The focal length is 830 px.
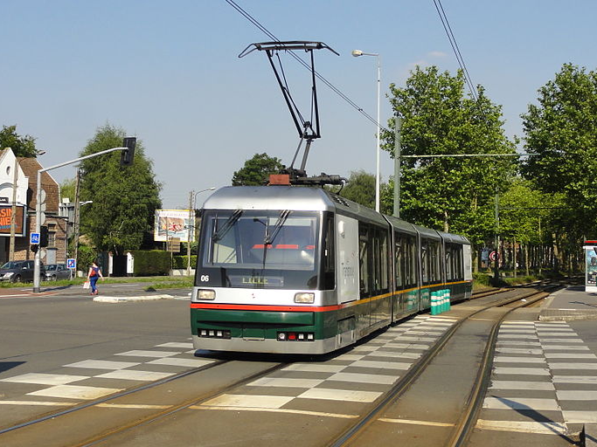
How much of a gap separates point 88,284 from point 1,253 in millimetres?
28620

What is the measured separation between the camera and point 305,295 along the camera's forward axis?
12746mm

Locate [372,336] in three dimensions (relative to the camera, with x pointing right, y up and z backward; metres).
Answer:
(1.68, -2.57, -18.68)

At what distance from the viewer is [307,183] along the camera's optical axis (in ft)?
54.0

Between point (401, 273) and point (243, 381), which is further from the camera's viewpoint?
point (401, 273)

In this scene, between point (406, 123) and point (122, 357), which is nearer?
point (122, 357)

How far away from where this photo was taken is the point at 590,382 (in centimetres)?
1190

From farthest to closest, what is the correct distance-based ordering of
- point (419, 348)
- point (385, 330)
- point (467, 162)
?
point (467, 162) > point (385, 330) > point (419, 348)

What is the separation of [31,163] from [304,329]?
228 feet

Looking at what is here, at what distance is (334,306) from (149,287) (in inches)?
1331

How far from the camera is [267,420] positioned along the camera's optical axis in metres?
8.53

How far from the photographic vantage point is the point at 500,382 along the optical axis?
11.8 m

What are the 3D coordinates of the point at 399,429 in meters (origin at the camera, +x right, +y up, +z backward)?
(1.01, -2.07, -8.24)

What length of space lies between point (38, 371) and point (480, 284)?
1958 inches

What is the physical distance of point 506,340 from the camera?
18532 millimetres

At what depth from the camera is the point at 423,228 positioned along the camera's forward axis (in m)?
26.8

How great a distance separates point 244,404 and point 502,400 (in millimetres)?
3280

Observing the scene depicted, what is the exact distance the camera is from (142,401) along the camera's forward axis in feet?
31.7

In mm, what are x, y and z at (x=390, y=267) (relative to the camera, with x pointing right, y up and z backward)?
(2115, -1017, -18986)

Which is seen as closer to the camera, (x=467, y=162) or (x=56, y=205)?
(x=467, y=162)

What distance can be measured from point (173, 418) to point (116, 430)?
0.83 m

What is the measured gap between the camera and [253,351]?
12.9 m

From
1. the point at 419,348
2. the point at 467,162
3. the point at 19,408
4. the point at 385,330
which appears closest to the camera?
the point at 19,408
